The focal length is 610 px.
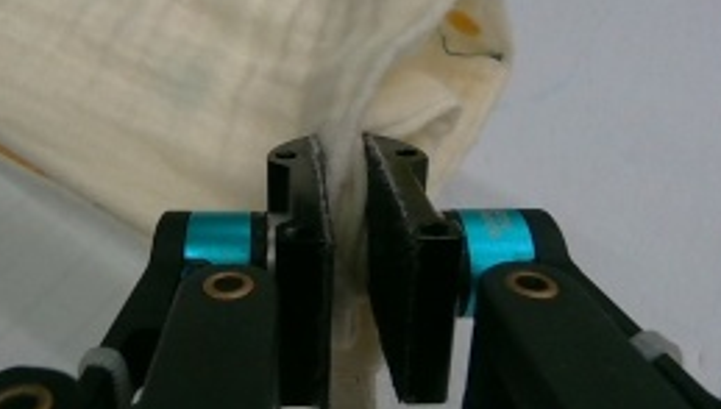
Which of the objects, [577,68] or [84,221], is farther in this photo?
[577,68]

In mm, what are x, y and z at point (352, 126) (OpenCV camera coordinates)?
(-2, -14, 109)

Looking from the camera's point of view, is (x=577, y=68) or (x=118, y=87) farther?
(x=577, y=68)

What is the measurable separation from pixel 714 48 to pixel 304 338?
0.25 metres

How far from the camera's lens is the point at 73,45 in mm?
131

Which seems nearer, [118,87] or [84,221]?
[118,87]

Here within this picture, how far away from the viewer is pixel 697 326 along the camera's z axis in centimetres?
19.3

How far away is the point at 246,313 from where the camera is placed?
0.06 metres

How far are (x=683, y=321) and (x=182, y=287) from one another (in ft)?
0.57

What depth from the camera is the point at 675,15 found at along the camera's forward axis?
0.28 m

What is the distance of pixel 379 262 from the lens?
0.303 ft

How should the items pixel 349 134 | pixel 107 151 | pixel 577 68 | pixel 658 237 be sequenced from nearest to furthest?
pixel 349 134, pixel 107 151, pixel 658 237, pixel 577 68

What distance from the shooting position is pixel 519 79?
0.25 metres

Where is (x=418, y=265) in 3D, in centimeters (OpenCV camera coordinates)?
(0.7, 0.8, 7.8)

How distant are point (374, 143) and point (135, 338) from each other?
0.05 metres

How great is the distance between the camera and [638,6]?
0.28 m

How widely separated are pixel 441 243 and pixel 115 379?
41 millimetres

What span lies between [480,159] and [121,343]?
0.591 ft

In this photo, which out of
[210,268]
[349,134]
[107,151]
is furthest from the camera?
[107,151]

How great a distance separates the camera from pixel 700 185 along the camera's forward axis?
0.22 m

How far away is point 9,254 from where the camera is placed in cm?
19.9

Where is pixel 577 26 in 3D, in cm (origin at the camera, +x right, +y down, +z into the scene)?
(9.3, -7.8, 27.4)

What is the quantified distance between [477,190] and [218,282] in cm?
16.4
